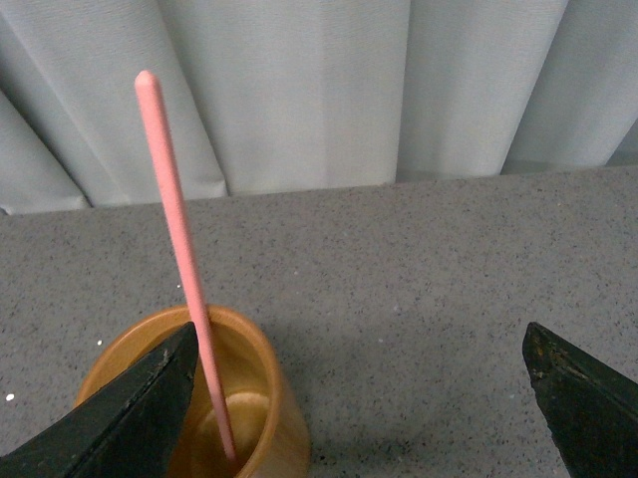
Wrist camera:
distance from the spot at pixel [598, 445] to the spot at pixel [162, 383]? Measure in centimeters. No need to be exact. Spell it out.
Answer: nine centimetres
distance from the spot at pixel [54, 199] to the spot at pixel [14, 160]? Measure in centimeters. No need to be exact. Spell it out.
Answer: five centimetres
distance from the spot at pixel [362, 324] to the spot at pixel [337, 163]? Measure in centimeters. No need to be exact. Spell it out.
Answer: fifteen centimetres
depth of the spot at pixel [178, 117]
Measure in centimeters. No need to be exact. Spell it out.
Answer: thirty-one centimetres
Find the depth of the spot at pixel [362, 324]. Measure in centimeters. No need to be exact. Spell it out.
Answer: thirty-one centimetres
which is nearer, the spot at pixel [54, 199] or the spot at pixel [162, 383]
Answer: the spot at pixel [162, 383]
